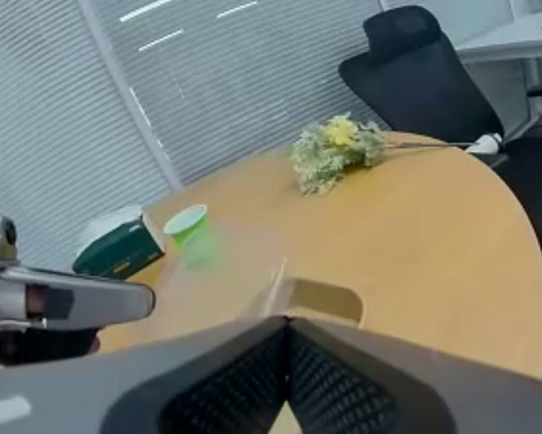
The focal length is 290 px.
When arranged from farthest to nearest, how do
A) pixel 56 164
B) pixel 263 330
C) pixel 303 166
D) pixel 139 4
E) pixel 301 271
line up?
pixel 56 164
pixel 139 4
pixel 303 166
pixel 301 271
pixel 263 330

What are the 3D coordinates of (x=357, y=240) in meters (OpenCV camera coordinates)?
(0.106, 0.030, 0.351)

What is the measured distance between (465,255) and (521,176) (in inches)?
27.05

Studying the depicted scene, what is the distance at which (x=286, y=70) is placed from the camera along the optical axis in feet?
3.30

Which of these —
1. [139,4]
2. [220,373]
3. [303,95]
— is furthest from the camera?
[303,95]

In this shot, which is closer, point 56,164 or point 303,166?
point 303,166

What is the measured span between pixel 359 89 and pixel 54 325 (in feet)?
3.38

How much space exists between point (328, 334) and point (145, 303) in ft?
0.50

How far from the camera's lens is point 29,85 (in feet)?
2.50

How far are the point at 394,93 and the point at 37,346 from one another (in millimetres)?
1090

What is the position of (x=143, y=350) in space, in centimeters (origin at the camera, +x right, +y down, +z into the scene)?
(-3.8, 4.1, 8.2)

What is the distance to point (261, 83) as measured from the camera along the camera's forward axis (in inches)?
39.29

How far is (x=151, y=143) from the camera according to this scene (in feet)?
3.13

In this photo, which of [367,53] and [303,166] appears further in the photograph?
[367,53]

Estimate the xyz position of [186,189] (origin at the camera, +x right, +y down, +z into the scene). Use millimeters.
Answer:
(-266, -81, 891)

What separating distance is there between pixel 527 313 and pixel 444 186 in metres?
0.22

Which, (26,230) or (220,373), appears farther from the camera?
(26,230)

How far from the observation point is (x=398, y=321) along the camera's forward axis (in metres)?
0.23

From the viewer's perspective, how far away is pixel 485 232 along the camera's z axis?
259 mm

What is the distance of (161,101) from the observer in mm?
921

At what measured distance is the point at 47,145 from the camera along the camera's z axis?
84.2 centimetres

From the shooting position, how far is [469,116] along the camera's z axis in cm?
90.4

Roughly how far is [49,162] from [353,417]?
113.6 centimetres
